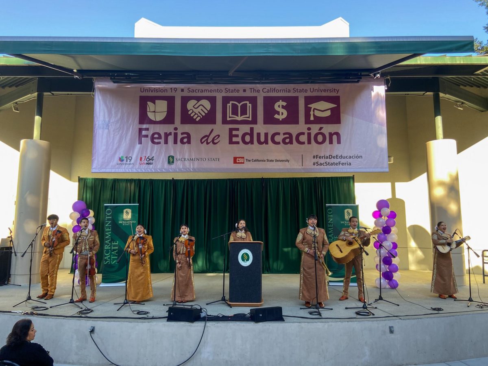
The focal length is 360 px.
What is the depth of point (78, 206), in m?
8.000
